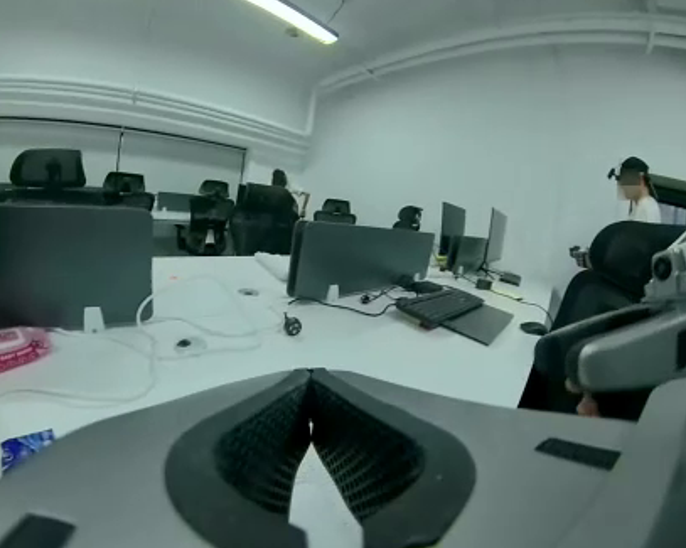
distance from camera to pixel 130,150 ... 2355 millimeters
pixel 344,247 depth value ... 807 millimeters
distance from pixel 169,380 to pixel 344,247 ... 602 millimeters
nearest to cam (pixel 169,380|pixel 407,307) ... pixel 169,380
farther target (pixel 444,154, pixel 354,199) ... pixel 354,199
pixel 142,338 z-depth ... 418 millimeters
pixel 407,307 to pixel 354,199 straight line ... 2751 millimeters
